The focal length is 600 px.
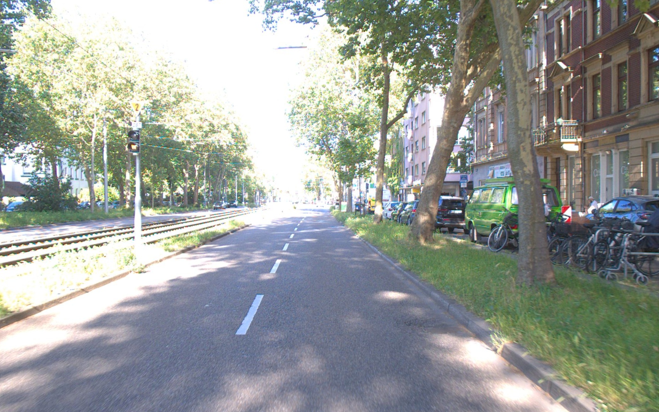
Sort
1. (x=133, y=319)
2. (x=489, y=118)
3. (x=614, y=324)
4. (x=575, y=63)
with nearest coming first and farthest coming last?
(x=614, y=324) → (x=133, y=319) → (x=575, y=63) → (x=489, y=118)

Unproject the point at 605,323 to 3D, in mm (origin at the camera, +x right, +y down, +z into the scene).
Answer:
(2830, 1148, 6226)

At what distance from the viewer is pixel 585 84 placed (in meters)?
30.1

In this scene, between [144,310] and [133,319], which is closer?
[133,319]

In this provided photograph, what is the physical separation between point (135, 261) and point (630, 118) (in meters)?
22.1

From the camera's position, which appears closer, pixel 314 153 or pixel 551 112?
pixel 551 112

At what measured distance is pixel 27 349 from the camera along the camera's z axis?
6.13 meters

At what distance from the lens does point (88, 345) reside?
20.8ft

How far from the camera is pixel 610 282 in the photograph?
29.5ft

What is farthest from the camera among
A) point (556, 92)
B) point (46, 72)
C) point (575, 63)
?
point (46, 72)

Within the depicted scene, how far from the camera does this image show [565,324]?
6.54 m

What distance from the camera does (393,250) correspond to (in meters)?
16.2

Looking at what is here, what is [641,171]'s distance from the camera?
24.7 m

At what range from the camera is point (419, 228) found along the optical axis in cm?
1897

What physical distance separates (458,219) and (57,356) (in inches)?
882

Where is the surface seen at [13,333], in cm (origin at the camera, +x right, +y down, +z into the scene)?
(-352, 136, 673)

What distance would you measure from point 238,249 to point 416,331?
12.1m

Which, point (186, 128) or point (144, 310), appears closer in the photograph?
point (144, 310)

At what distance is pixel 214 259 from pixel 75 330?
8.45 meters

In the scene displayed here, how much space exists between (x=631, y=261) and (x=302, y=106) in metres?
40.6

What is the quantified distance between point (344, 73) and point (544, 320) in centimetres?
4937

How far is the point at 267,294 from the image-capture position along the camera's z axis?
390 inches

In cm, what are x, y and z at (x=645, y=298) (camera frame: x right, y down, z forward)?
(396, 110, 760)
